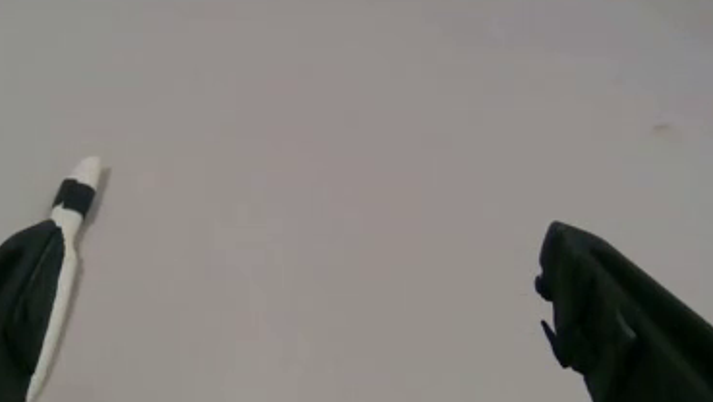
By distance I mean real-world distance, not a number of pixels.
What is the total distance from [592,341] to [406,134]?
0.356 m

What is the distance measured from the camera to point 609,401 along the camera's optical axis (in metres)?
0.102

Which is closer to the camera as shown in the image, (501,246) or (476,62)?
(501,246)

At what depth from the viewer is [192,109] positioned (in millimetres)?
451

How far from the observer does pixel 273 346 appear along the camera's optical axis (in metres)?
0.321

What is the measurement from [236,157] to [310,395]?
18.0cm

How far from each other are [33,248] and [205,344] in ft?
0.760

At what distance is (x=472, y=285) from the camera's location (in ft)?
1.201

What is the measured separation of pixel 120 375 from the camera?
298 millimetres

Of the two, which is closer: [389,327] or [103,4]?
[389,327]

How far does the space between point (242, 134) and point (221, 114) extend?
0.084 feet

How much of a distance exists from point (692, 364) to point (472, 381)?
24.0 centimetres

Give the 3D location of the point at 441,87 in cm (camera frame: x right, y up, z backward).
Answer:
(6.1, 8.5, -50.1)

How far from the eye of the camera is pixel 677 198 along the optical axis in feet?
1.432

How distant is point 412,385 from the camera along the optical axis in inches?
12.39

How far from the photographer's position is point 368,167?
428 millimetres

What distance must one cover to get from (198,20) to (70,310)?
0.302 m

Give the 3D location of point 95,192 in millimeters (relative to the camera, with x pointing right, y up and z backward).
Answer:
(-166, 6, -384)

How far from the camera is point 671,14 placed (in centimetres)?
63.5

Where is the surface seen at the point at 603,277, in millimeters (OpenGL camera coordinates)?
(39, -12, -106)

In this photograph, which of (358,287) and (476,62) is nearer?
(358,287)
